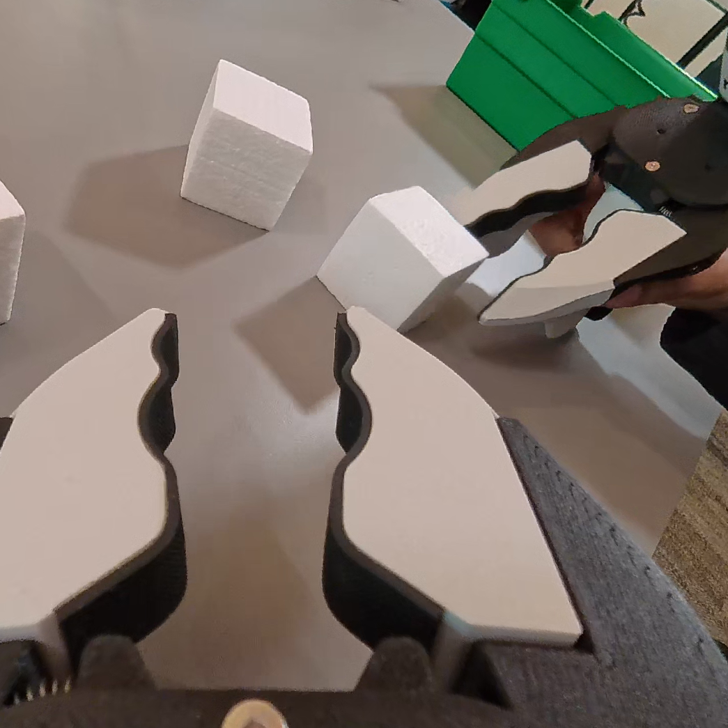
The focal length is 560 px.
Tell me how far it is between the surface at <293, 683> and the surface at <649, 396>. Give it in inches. 12.2
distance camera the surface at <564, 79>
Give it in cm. 51.2
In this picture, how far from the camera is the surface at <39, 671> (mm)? 58
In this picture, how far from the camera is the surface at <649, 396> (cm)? 39.2
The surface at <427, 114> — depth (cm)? 49.9
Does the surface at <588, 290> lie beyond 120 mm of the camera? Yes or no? Yes
